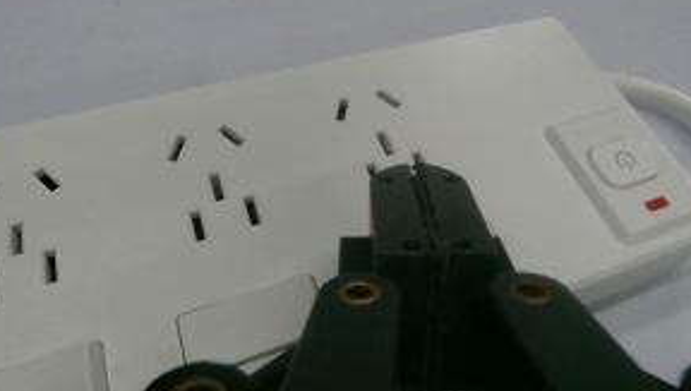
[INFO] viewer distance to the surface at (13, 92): 17.2 centimetres
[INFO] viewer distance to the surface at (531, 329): 6.5 centimetres
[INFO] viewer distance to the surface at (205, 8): 19.9 centimetres
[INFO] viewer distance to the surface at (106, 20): 19.2 centimetres
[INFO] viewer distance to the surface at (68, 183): 12.5 centimetres
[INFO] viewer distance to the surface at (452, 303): 7.9 centimetres
